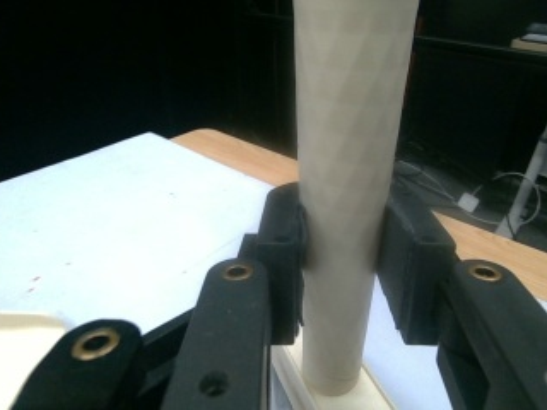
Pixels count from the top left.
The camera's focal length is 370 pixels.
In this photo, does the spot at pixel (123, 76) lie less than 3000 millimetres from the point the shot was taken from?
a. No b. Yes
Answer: b. Yes
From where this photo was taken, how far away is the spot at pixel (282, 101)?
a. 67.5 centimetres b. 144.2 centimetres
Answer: b. 144.2 centimetres
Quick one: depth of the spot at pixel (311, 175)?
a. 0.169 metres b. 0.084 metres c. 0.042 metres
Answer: b. 0.084 metres
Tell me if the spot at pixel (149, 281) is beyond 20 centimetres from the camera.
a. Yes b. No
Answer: a. Yes
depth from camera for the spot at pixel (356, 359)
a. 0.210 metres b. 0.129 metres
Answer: b. 0.129 metres
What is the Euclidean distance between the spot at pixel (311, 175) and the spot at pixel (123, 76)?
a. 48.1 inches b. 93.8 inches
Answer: a. 48.1 inches
